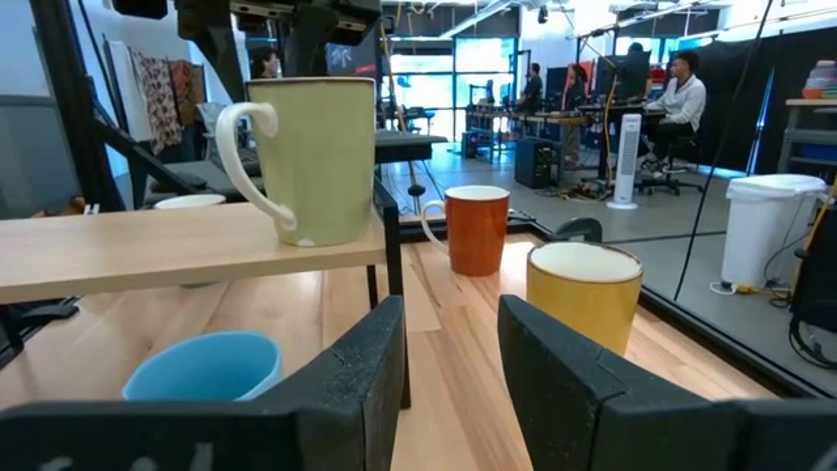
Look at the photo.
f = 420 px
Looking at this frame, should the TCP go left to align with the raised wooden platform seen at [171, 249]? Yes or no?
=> Yes
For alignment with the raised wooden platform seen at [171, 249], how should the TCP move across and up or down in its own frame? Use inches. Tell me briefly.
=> Shift 7.9 inches left and 2.7 inches down.
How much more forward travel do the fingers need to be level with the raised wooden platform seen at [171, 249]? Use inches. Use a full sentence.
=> Along where the gripper points, the separation between its tips and the raised wooden platform seen at [171, 249] is 8.1 inches.
